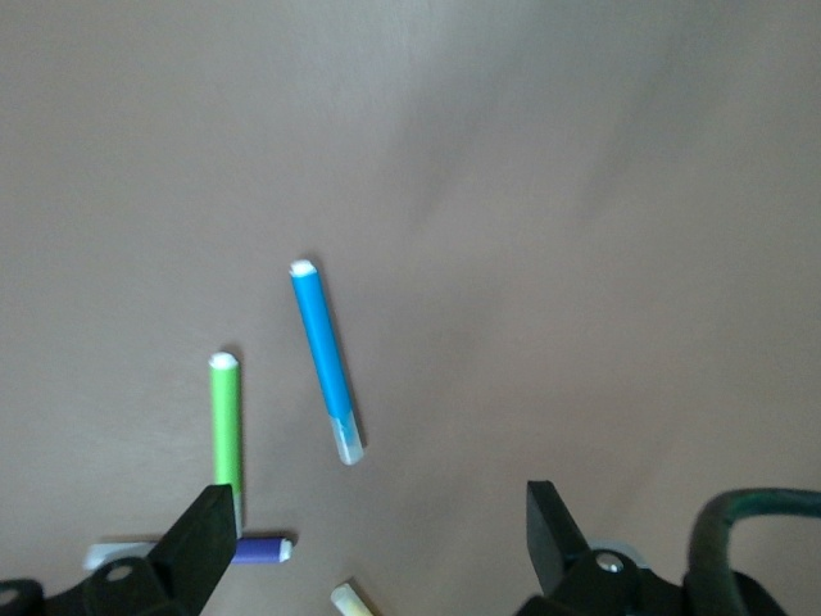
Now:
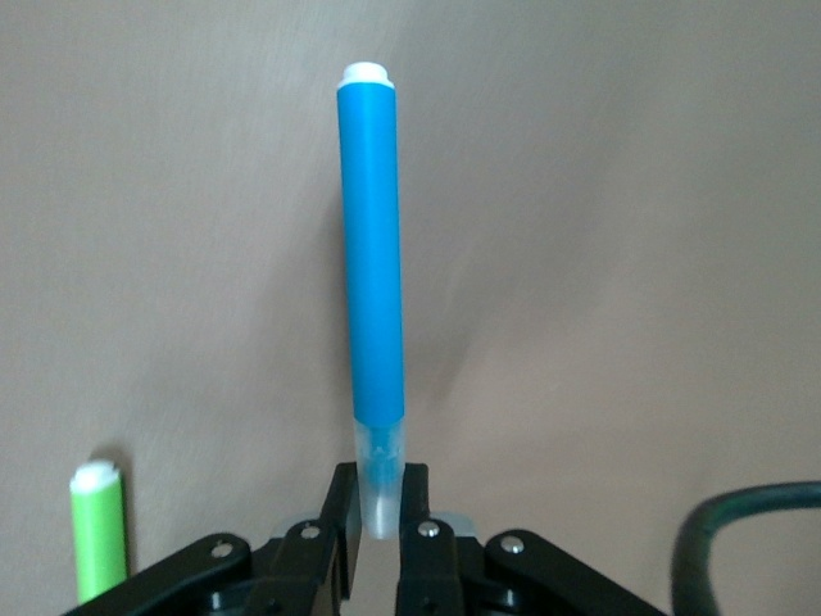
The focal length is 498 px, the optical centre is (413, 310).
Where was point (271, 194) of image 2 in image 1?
[334, 197]
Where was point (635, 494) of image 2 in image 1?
[570, 417]
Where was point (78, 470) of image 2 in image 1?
[214, 357]
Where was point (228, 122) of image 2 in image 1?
[310, 149]
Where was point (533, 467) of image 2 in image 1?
[496, 389]
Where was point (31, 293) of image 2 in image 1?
[190, 250]
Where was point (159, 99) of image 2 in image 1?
[268, 133]
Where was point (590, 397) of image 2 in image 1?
[543, 347]
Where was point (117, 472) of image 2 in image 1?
[235, 361]
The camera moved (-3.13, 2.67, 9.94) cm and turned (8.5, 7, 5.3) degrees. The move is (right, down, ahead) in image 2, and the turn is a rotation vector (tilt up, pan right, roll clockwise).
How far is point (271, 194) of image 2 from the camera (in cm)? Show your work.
In image 1: (334, 197)
Lens distortion: small
Corrected for the turn = (334, 197) rotated by (-8.5, -7, -5.3) degrees = (266, 281)
Parallax in y = 281 - 194 = 87 px
Pixels from centre = 281 - 310 = -29 px
Depth = (focal length * move down - pixels from centre * move ahead) / parallax = (498 * 2.67 - (-29) * 9.94) / 87 = (1329.66 - (-288.26)) / 87 = 1617.92 / 87 = 18.6 cm
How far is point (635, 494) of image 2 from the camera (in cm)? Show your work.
In image 1: (570, 417)
Lens distortion: small
Corrected for the turn = (570, 417) rotated by (-8.5, -7, -5.3) degrees = (523, 480)
Parallax in x = 523 - 635 = -112 px
Pixels from centre = 523 - 413 = 110 px
Depth = (focal length * move right - pixels from centre * move ahead) / parallax = (498 * (-3.13) - 110 * 9.94) / (-112) = (-1558.74 - 1093.4) / (-112) = -2652.14 / (-112) = 23.7 cm
